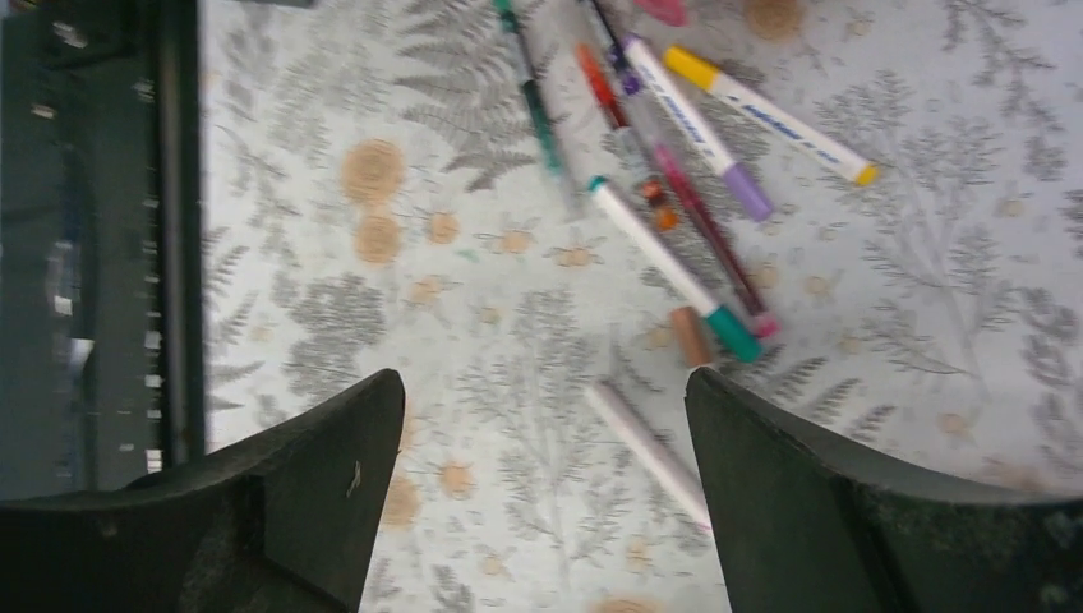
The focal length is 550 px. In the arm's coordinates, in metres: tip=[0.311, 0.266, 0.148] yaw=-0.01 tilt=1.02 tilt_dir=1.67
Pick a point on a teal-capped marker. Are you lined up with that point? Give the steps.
Teal-capped marker: at (738, 341)
Going straight down, the gripper lands at: (595, 383)
Gap right in the picture ≈ 0.071 m
Gap up in the picture ≈ 0.020 m
Picture right, in the arm's axes = (cos(yaw), sin(yaw)) = (cos(-0.01), sin(-0.01)) = (1.000, -0.010)
Picture up, in the arm's axes = (-sin(yaw), cos(yaw)) = (0.010, 1.000)
Move = gap right × picture right + gap up × picture up = 0.071 × (1.000, -0.010) + 0.020 × (0.010, 1.000) = (0.071, 0.019) m
Target = tip + move = (0.311, 0.266) + (0.071, 0.019) = (0.382, 0.285) m
Length of the move = √(0.071² + 0.019²) = 0.073 m
Lined up (within 0.02 m)? 0.073 ≥ 0.02, so no
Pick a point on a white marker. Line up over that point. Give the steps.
White marker: at (840, 160)
Going straight down, the gripper lands at: (595, 383)
Gap right in the picture ≈ 0.125 m
Gap up in the picture ≈ 0.110 m
Picture right, in the arm's axes = (cos(yaw), sin(yaw)) = (cos(-0.01), sin(-0.01)) = (1.000, -0.010)
Picture up, in the arm's axes = (-sin(yaw), cos(yaw)) = (0.010, 1.000)
Move = gap right × picture right + gap up × picture up = 0.125 × (1.000, -0.010) + 0.110 × (0.010, 1.000) = (0.126, 0.109) m
Target = tip + move = (0.311, 0.266) + (0.126, 0.109) = (0.437, 0.375) m
Length of the move = √(0.126² + 0.109²) = 0.167 m
Lined up before moving (within 0.02 m)? 0.167 ≥ 0.02, so no
